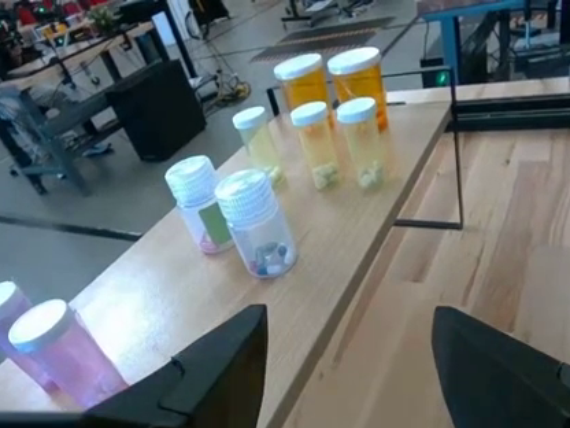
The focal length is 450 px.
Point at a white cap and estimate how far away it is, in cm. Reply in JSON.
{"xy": [359, 59], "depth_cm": 36.7}
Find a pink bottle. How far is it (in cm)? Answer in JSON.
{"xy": [48, 335], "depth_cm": 18.5}
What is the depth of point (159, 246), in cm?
33.9
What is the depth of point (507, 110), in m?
0.655
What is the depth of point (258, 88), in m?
3.685
